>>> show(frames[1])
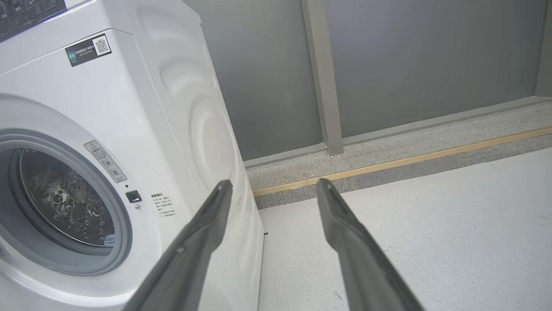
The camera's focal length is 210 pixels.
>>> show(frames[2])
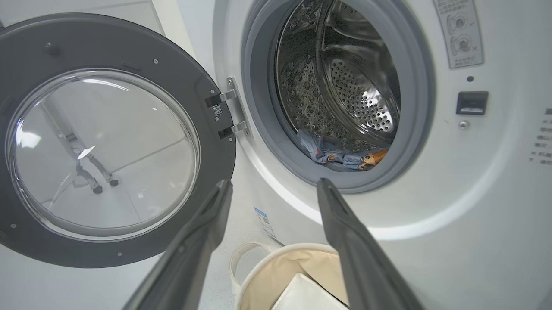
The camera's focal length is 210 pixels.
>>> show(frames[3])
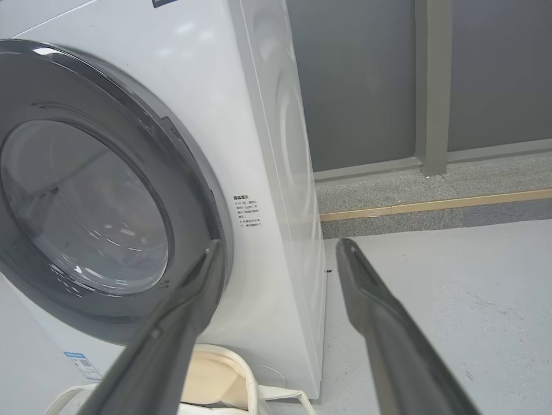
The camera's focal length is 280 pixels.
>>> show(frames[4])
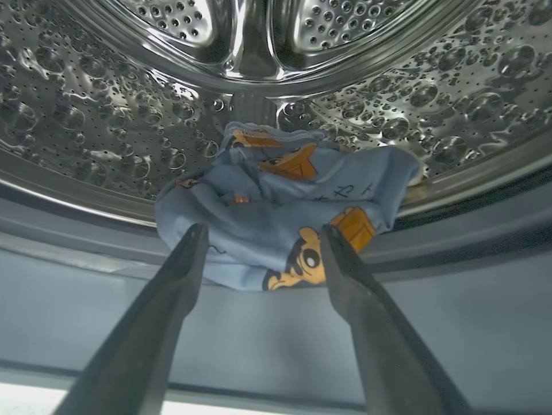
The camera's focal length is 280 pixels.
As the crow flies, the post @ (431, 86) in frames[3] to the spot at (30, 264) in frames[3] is 135 cm.
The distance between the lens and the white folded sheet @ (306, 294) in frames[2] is 47 cm.
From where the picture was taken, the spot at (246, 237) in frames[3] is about 42 cm away.
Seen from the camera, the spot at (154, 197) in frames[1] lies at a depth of 38 cm.
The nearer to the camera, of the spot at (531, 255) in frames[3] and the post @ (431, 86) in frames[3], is the spot at (531, 255) in frames[3].
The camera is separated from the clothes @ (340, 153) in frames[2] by 48 cm.
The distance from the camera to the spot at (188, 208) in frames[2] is 49 cm.
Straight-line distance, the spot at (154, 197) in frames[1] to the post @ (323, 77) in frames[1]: 109 cm.
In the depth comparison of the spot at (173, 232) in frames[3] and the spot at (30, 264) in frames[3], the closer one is the spot at (173, 232) in frames[3].
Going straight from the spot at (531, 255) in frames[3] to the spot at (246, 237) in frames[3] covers 97 cm.
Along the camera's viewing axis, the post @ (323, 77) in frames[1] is 117 cm out.
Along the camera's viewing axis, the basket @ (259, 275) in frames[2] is 44 cm out.
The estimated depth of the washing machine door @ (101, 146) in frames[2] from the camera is 40 cm.
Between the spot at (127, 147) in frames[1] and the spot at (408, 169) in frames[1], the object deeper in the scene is the spot at (408, 169) in frames[1].
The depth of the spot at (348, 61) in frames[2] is 68 cm.
